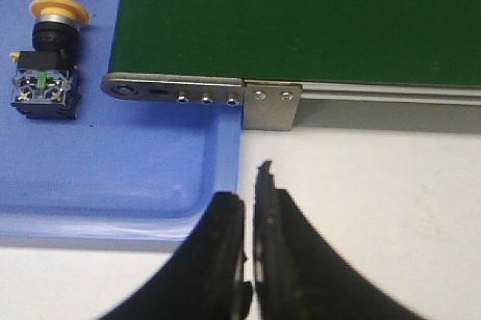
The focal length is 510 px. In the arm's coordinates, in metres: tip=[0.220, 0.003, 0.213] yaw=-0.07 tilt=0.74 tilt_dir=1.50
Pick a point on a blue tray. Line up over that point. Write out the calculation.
Blue tray: at (132, 170)
Where the gripper would land: (248, 253)
Offset right in the picture ≈ -0.069 m
Offset up in the picture ≈ 0.071 m
Picture right, in the arm's axes = (cos(yaw), sin(yaw)) = (cos(-0.07), sin(-0.07)) = (0.998, -0.070)
Picture up, in the arm's axes = (-sin(yaw), cos(yaw)) = (0.070, 0.998)
Move = offset right × picture right + offset up × picture up = -0.069 × (0.998, -0.070) + 0.071 × (0.070, 0.998) = (-0.064, 0.076) m
New position = tip + move = (0.220, 0.003) + (-0.064, 0.076) = (0.156, 0.079) m
Length of the move = √((-0.064)² + 0.076²) = 0.099 m
Lined up before moving (within 0.02 m)? 0.099 ≥ 0.02, so no
